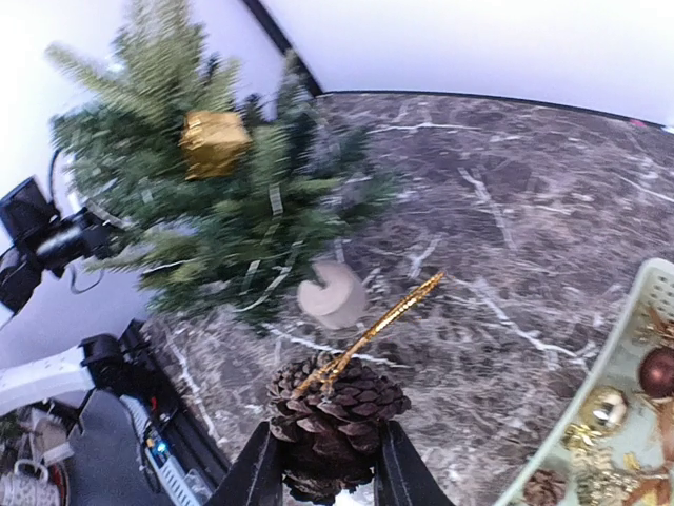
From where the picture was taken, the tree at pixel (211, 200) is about 10 inches away.
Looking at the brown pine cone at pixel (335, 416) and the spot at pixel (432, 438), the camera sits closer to the brown pine cone at pixel (335, 416).
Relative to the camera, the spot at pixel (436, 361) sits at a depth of 15 inches.
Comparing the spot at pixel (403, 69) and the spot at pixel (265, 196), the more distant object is the spot at pixel (403, 69).
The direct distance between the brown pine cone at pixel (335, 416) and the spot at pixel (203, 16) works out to 33 inches.
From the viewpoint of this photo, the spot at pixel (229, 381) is 20 inches away.
